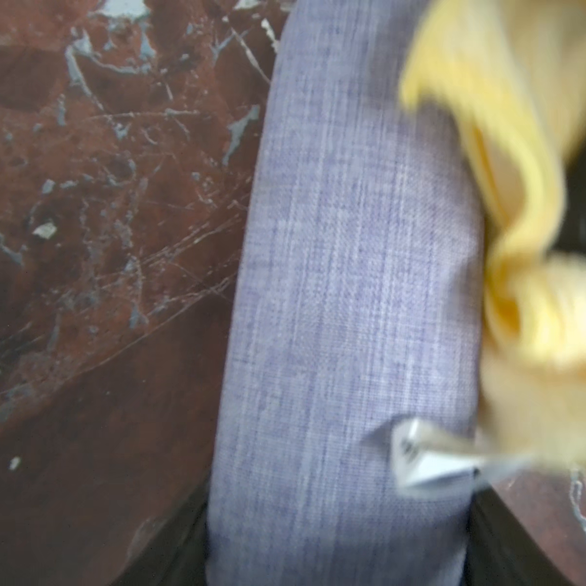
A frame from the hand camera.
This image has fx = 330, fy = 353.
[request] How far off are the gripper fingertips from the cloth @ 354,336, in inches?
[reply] approximately 2.0 in
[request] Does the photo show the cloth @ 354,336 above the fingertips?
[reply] yes
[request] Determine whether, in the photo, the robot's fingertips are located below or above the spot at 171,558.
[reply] above
